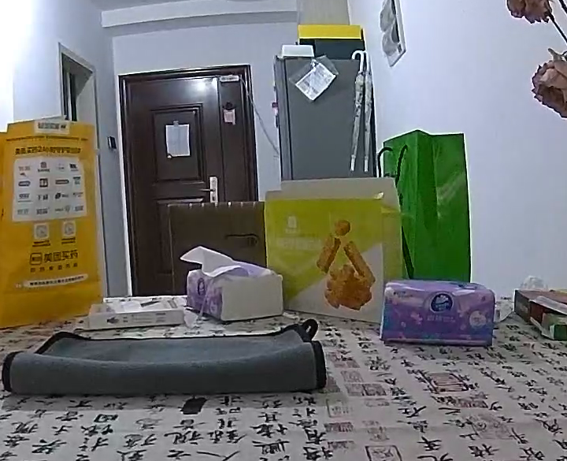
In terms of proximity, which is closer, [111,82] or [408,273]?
[408,273]

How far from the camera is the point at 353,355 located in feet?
2.021

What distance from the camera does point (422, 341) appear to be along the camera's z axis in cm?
65.8

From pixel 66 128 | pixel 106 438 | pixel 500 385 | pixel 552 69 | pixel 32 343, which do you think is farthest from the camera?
pixel 66 128

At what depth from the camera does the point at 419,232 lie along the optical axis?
2.716 feet

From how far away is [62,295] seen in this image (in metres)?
0.825

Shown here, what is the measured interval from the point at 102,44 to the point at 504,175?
4147 mm

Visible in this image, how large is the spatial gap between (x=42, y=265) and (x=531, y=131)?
3.553ft

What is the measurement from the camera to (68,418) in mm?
420

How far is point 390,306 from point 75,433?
0.393 meters

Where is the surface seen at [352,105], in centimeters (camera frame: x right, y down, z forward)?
(42.3, -74.6, 343.0)

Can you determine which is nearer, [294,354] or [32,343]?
[294,354]

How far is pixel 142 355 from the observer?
57.5cm

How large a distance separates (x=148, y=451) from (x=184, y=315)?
1.381 feet

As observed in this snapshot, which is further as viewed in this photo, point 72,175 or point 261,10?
point 261,10

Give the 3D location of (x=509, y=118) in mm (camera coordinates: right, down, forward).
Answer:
(577, -303, 1396)

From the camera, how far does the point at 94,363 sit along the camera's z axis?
0.480 m

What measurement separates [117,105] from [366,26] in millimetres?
2619

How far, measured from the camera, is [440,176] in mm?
831

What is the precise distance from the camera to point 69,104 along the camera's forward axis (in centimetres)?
405.0

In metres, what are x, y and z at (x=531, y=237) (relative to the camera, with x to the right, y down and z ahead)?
(0.585, -0.010, 1.292)

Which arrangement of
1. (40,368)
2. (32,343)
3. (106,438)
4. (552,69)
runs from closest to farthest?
(106,438) < (40,368) < (552,69) < (32,343)

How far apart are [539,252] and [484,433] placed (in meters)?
0.965
